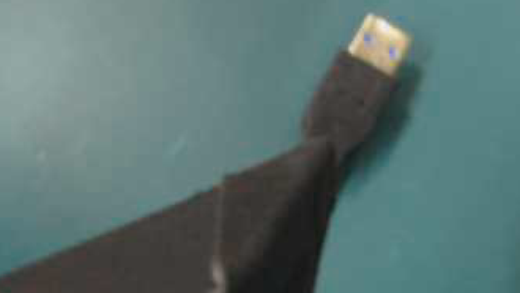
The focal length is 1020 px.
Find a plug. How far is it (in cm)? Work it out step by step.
Location: (378, 44)
Endpoints: (327, 73), (387, 105)
Span in pixels = √((387 - 327)² + (105 - 73)²) = 68 px
Real span ≈ 1.5 cm
Distance from the camera = focal length · real span / span in pixels = 1020 · 1.5 / 68 = 22.5 cm
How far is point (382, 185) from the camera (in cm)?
23.3
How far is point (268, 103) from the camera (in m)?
0.240
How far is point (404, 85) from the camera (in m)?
0.247
